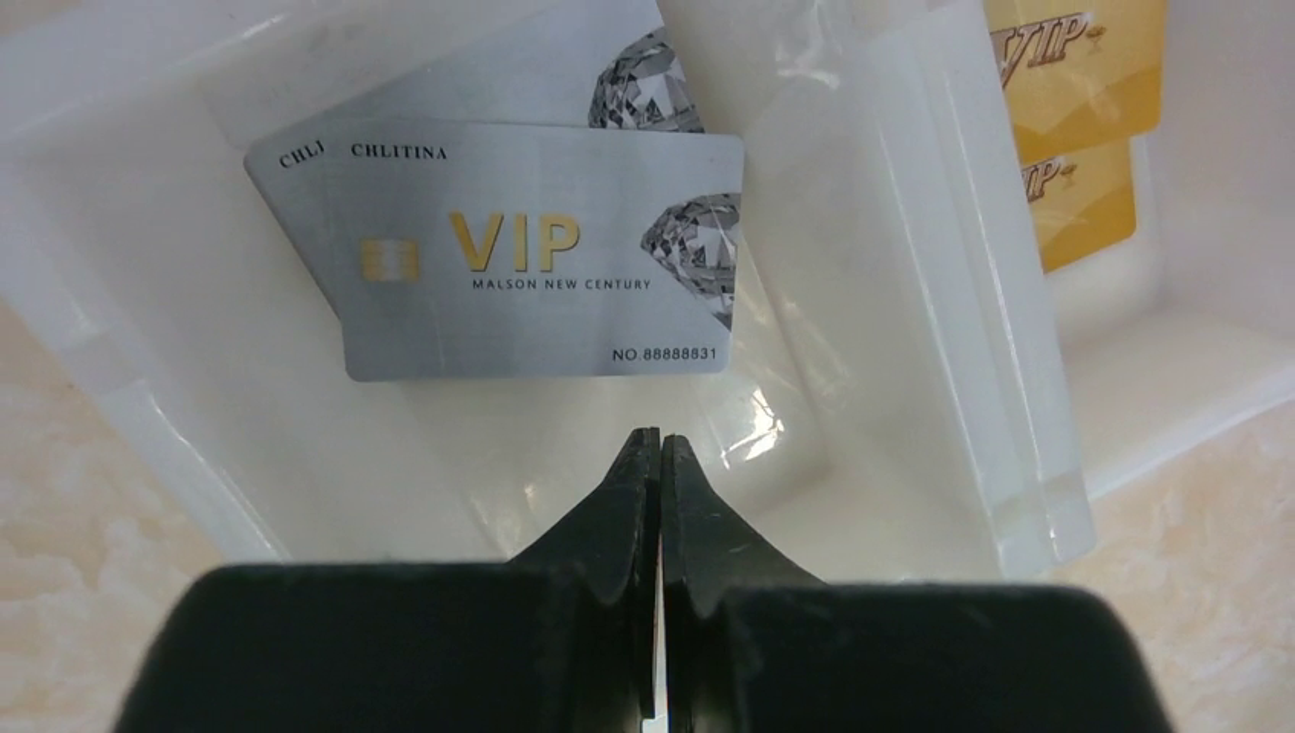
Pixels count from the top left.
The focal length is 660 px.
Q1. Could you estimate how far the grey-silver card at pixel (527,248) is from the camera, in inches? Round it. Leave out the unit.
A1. 5

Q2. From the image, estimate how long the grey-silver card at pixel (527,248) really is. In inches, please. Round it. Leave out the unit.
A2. 4

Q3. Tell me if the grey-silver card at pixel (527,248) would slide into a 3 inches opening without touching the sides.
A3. Yep

